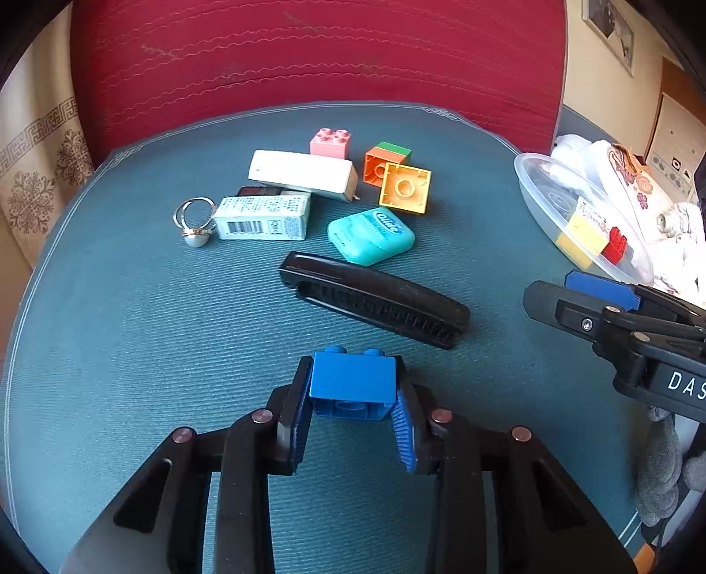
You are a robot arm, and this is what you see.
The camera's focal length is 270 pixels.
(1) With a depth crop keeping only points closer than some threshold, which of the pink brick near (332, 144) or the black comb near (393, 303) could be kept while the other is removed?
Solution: The black comb
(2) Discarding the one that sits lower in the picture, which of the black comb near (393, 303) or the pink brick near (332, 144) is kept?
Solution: The pink brick
